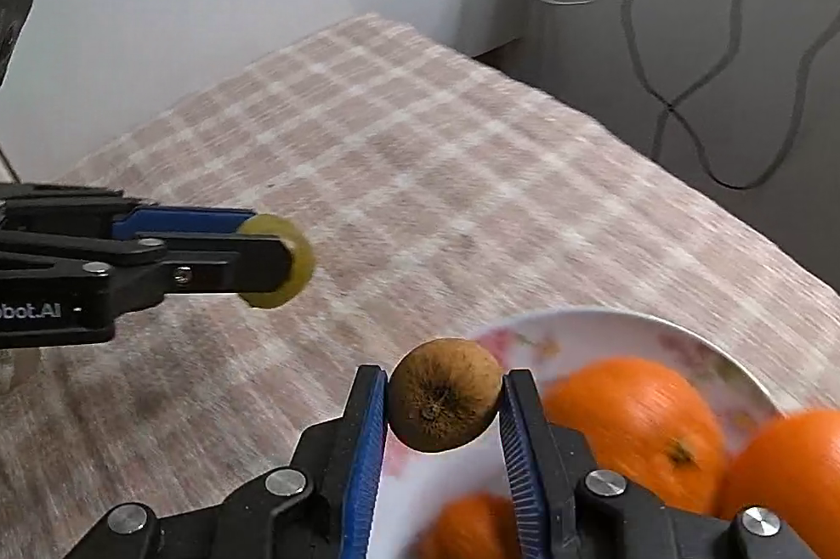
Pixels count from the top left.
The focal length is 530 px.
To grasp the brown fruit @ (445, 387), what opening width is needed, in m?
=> Approximately 0.025 metres.
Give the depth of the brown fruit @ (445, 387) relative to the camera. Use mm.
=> Approximately 109 millimetres.
